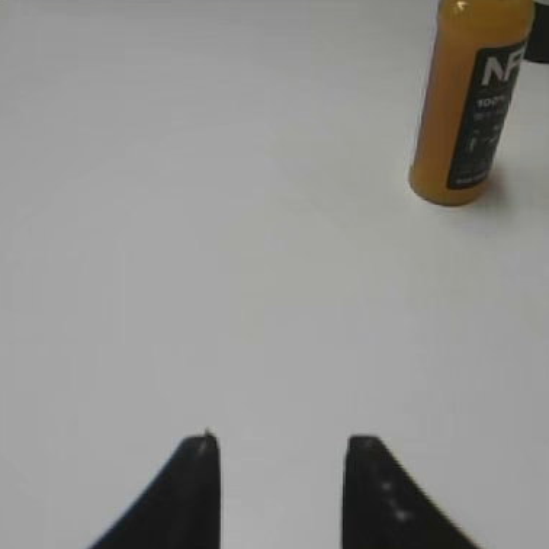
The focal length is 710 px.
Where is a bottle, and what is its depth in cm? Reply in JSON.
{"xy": [485, 9], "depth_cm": 33.3}
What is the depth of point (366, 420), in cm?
34.0
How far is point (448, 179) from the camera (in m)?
0.41
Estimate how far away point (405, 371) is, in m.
0.36
